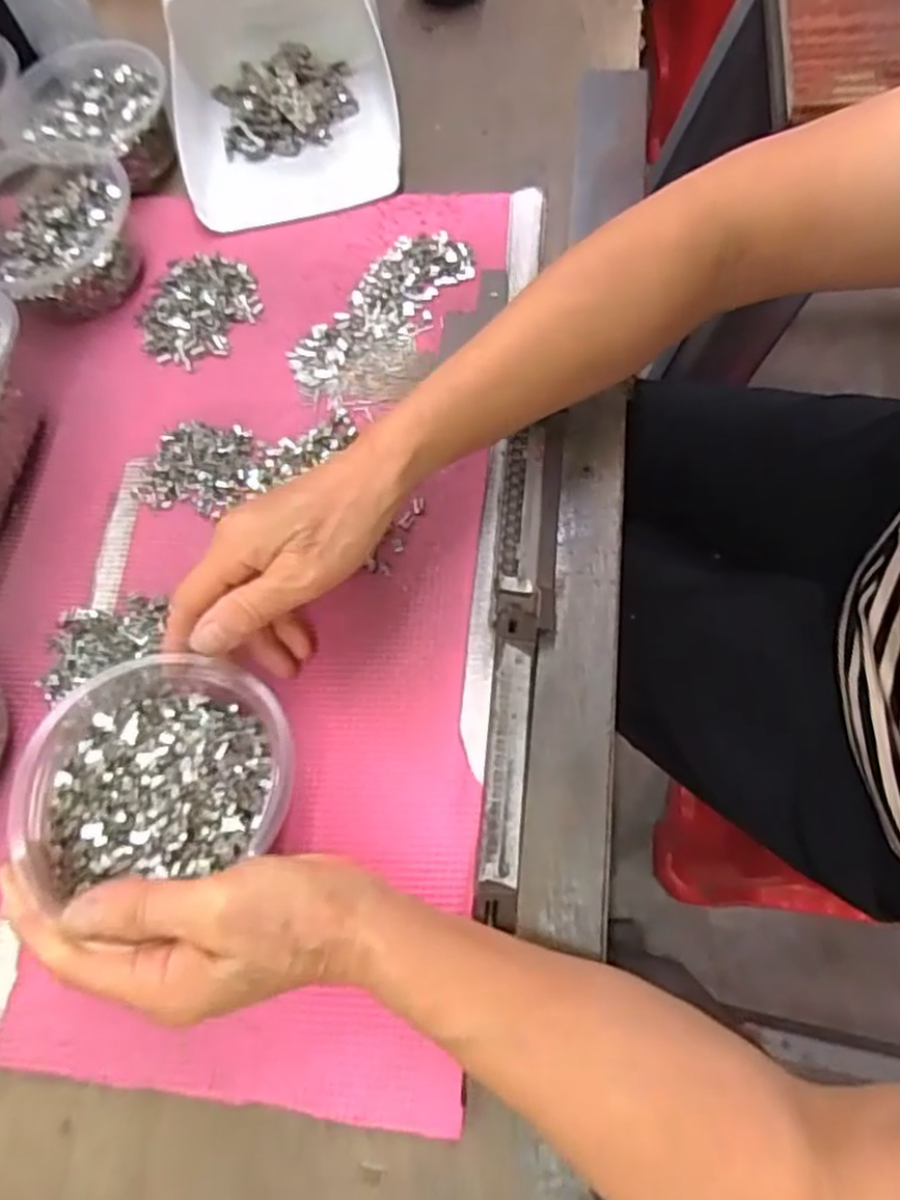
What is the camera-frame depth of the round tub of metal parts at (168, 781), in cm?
35.1
